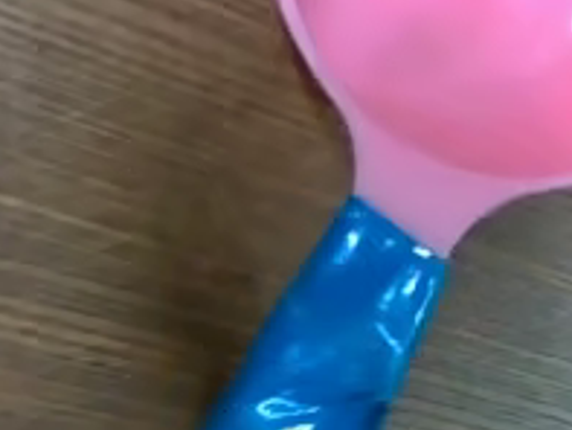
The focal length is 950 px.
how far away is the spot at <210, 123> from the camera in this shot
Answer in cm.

14.4 cm

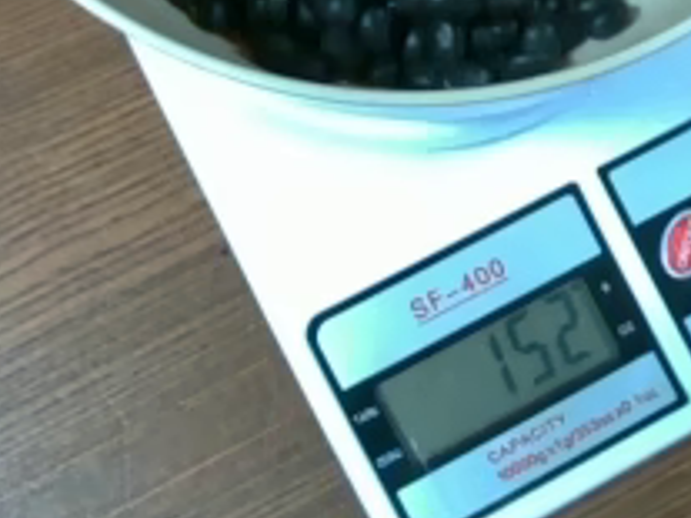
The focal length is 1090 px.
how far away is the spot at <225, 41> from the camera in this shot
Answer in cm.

22.0 cm

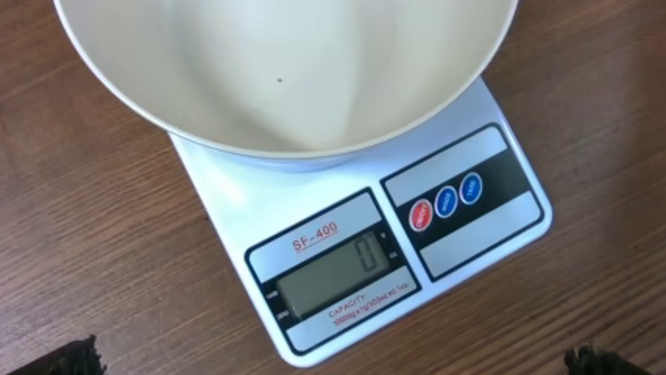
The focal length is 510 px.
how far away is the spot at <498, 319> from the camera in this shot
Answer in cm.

25.6 cm

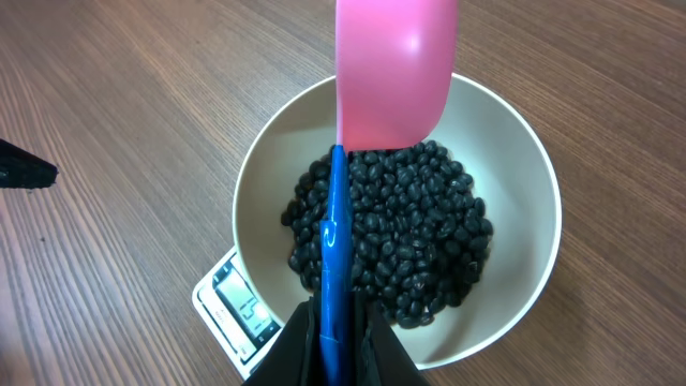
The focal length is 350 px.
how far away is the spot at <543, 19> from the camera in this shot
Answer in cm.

32.6 cm

